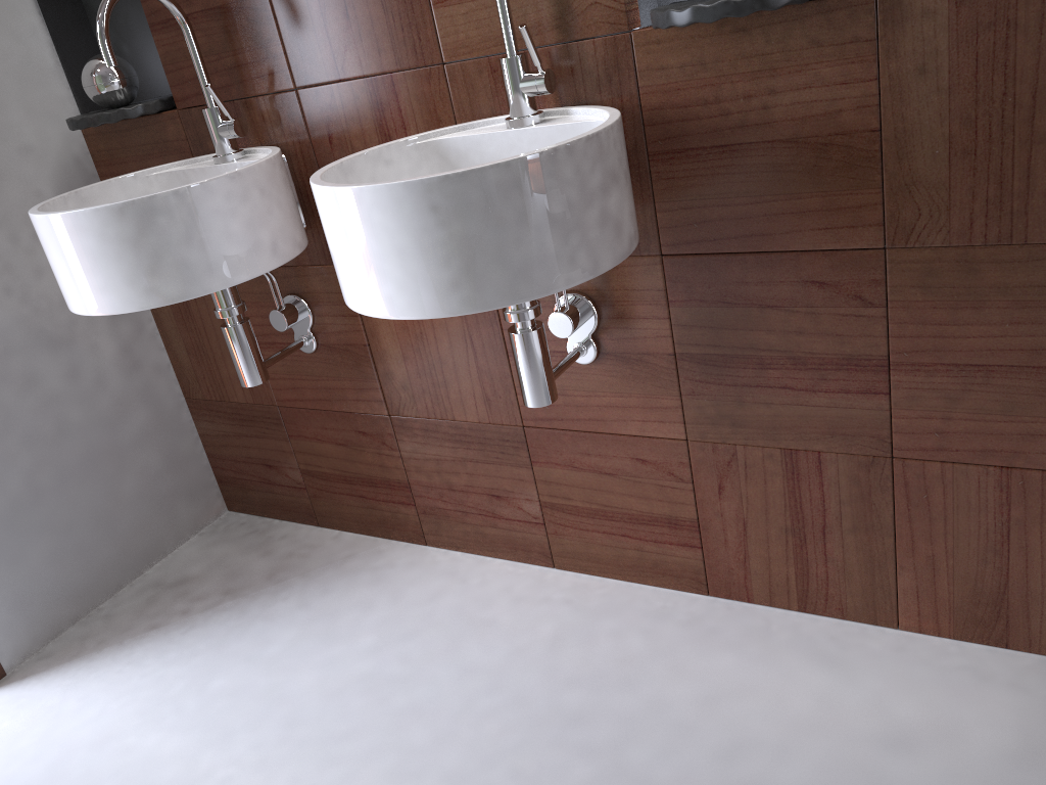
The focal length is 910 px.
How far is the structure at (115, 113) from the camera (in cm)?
180.5
